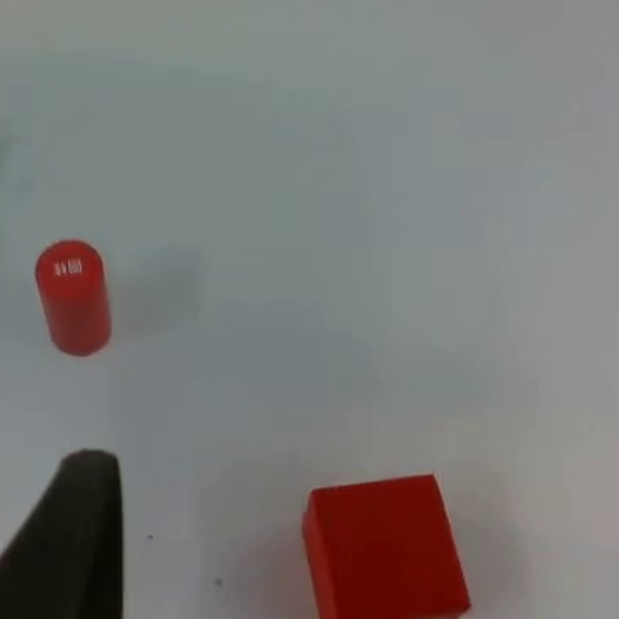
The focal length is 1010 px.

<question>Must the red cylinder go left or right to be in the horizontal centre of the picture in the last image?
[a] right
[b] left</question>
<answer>[a] right</answer>
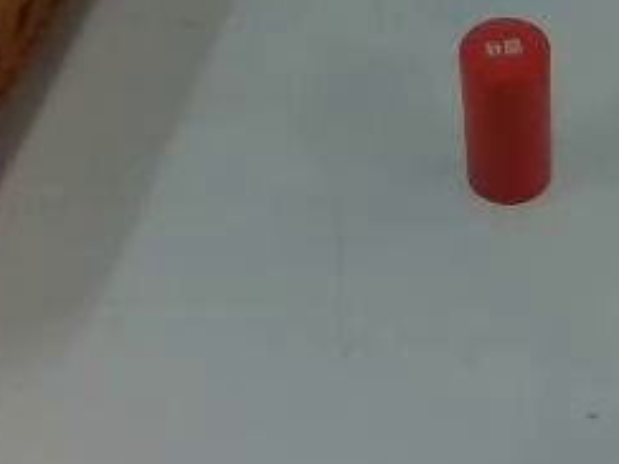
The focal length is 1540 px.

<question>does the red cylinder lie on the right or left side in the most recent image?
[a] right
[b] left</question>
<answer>[a] right</answer>
